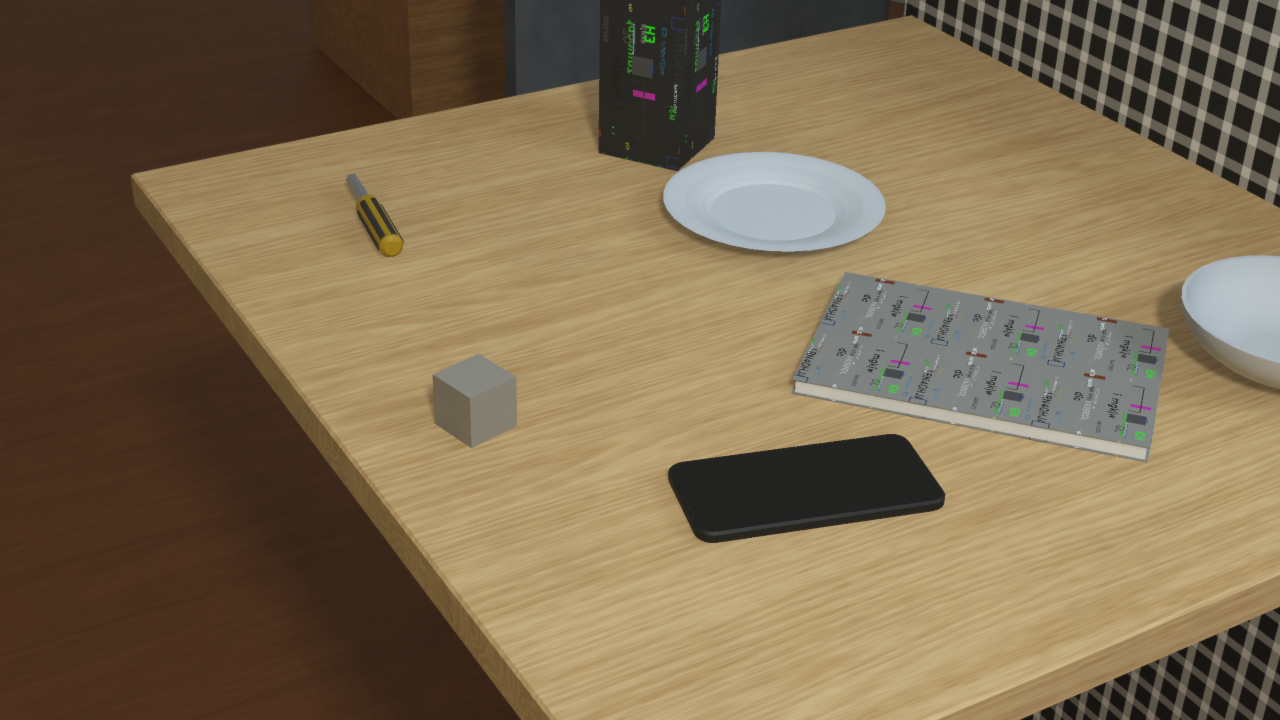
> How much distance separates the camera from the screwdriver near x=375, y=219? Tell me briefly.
Depth: 1.30 metres.
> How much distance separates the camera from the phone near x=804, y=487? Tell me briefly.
Depth: 1.05 metres.
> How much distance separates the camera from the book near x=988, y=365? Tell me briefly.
Depth: 1.16 metres.
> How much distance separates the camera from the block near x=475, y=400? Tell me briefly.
Depth: 1.07 metres.
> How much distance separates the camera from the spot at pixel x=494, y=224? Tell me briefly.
Depth: 1.34 metres.
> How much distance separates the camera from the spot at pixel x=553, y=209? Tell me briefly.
Depth: 1.36 metres.
